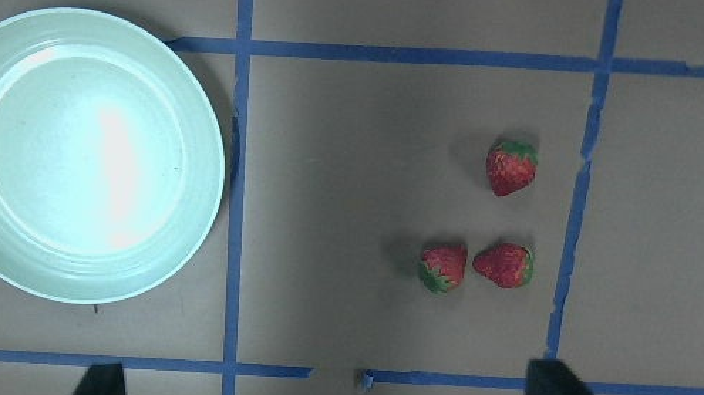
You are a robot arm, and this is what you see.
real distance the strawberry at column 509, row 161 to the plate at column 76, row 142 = 28.7 cm
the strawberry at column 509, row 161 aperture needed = 3.0 cm
